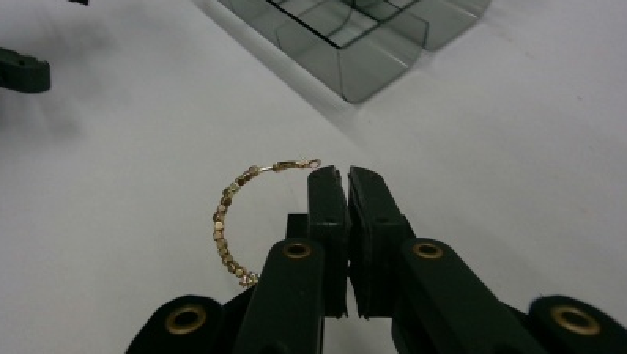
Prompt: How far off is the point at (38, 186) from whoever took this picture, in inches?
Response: I'd say 7.6 in.

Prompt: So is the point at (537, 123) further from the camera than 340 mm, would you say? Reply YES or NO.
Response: NO

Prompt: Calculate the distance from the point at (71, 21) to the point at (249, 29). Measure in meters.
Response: I'd say 0.170 m.

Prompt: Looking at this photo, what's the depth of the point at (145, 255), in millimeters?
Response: 161 mm.

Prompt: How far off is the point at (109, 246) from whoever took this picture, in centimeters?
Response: Approximately 16.6 cm.

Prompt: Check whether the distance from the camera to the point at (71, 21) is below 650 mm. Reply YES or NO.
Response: YES

